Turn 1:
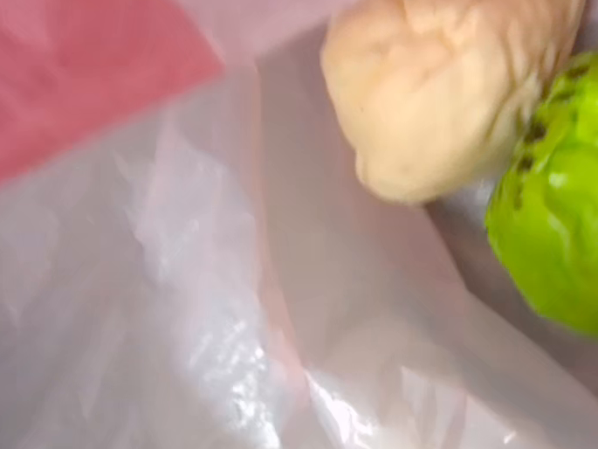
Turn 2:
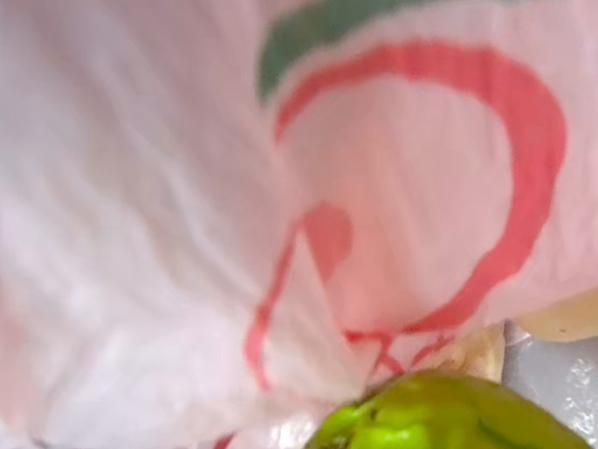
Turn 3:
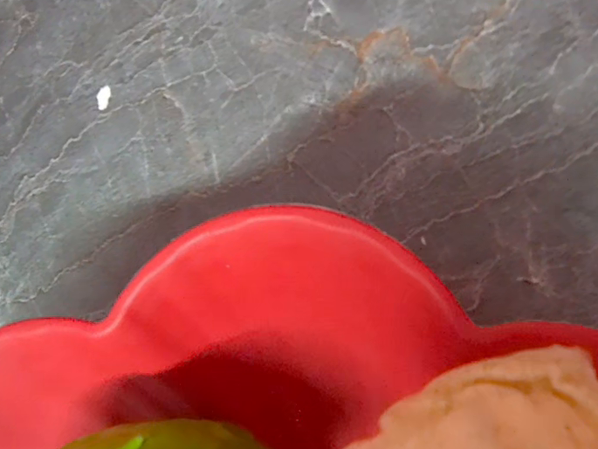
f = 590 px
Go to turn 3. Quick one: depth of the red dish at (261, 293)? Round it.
approximately 15 centimetres
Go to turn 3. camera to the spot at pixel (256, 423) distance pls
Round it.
approximately 17 centimetres
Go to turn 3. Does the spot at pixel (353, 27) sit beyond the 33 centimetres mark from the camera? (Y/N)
N
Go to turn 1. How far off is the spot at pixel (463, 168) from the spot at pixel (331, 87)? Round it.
approximately 4 centimetres
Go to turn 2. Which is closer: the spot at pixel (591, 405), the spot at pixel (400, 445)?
the spot at pixel (400, 445)
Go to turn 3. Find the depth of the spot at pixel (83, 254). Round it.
approximately 22 centimetres
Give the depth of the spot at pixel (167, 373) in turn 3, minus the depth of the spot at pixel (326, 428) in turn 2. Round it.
8 centimetres
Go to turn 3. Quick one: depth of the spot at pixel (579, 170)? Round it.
approximately 15 centimetres
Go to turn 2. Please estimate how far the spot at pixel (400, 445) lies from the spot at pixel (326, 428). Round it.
approximately 1 centimetre
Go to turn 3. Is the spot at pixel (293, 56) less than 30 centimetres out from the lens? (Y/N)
Y
